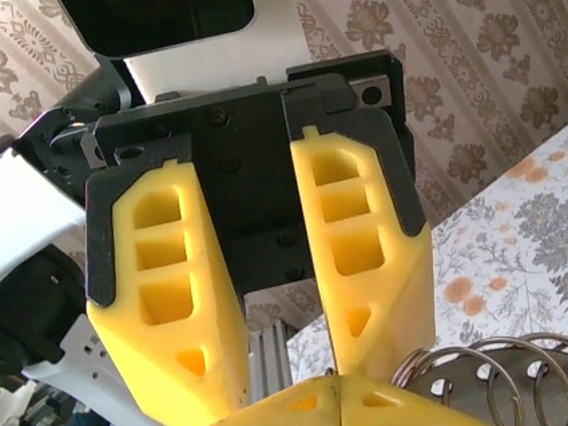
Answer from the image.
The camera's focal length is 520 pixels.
By my estimate, the spot at pixel (187, 321) is 10.8 centimeters from the camera.
By my estimate, the spot at pixel (202, 36) is 13.7 centimeters from the camera.
By my estimate, the spot at pixel (80, 46) is 69.3 centimeters from the camera.
By my estimate, the spot at pixel (532, 68) is 75.5 centimeters from the camera.
By my estimate, the spot at pixel (515, 246) is 63.6 centimeters from the camera.
By my estimate, the spot at pixel (278, 204) is 16.4 centimeters from the camera.
The spot at pixel (472, 302) lies at roughly 62.3 centimeters from the camera.
